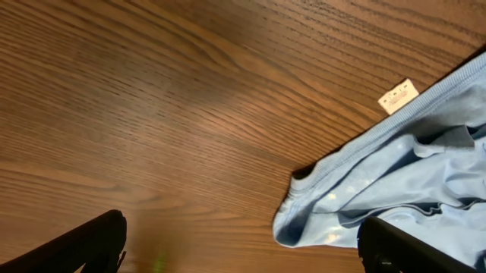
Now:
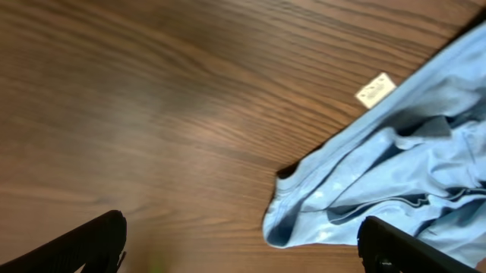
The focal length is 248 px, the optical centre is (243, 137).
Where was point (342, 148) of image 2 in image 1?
[360, 152]
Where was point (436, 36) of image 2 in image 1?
[466, 46]
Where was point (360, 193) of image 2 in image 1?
[372, 198]
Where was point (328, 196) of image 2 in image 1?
[340, 198]
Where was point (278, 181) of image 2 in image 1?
[293, 181]
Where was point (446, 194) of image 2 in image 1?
[459, 204]
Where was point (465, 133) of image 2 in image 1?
[485, 144]
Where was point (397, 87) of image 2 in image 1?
[420, 94]
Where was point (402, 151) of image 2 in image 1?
[419, 159]
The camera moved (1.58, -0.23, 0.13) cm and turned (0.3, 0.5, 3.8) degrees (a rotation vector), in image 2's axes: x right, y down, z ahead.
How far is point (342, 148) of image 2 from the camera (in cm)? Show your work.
In image 1: (360, 152)
Lens distortion: small
Corrected for the turn = (360, 152) rotated by (-0.3, -0.5, -3.8) degrees = (358, 146)
Shift in x = 358 - 342 = 16 px
Pixels from centre = 358 - 243 = 115 px
Depth = (focal length × move right - pixels from centre × move ahead) / shift = (248 × 1.58 - 115 × 0.13) / 16 = (391.84 - 14.95) / 16 = 376.89 / 16 = 23.6 cm
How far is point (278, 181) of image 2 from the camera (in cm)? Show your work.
In image 1: (293, 181)
Lens distortion: small
Corrected for the turn = (293, 181) rotated by (-0.3, -0.5, -3.8) degrees = (294, 179)
Shift in x = 294 - 278 = 16 px
Pixels from centre = 294 - 243 = 51 px
Depth = (focal length × move right - pixels from centre × move ahead) / shift = (248 × 1.58 - 51 × 0.13) / 16 = (391.84 - 6.63) / 16 = 385.21 / 16 = 24.1 cm
